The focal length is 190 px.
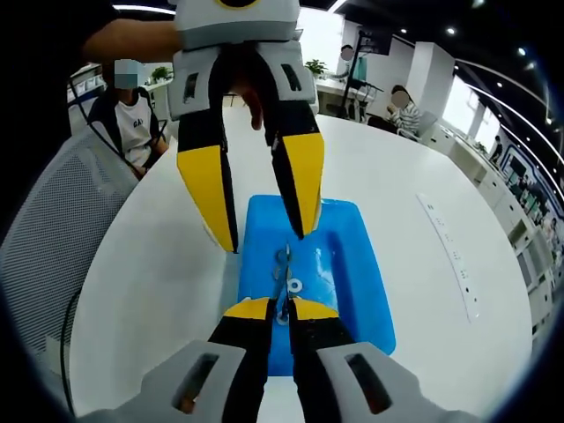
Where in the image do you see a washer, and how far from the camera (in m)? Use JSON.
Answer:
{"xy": [293, 285], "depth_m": 0.183}

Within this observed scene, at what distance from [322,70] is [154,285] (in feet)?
10.51

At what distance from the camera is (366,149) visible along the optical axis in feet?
1.51

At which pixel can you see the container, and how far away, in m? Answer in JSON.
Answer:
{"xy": [352, 263], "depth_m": 0.187}

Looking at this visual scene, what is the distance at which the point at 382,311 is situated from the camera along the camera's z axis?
12.4cm

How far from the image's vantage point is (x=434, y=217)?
11.69 inches

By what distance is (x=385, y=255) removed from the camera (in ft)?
0.74

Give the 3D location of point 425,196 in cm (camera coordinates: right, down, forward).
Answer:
(33.5, -4.5, 34.6)

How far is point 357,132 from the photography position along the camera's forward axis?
55.0 centimetres

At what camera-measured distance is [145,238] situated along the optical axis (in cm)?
19.6

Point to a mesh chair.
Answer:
(63, 228)

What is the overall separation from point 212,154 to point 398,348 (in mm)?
242

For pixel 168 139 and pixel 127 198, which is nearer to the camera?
pixel 127 198

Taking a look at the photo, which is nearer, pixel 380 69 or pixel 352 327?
pixel 352 327

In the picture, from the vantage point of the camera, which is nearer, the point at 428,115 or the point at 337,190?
the point at 337,190

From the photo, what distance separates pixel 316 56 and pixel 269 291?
168.31 inches

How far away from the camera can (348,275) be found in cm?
19.0

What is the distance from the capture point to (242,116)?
53.0 centimetres

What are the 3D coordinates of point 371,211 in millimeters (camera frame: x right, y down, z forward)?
(145, -6, 283)

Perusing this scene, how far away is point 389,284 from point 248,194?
232 millimetres
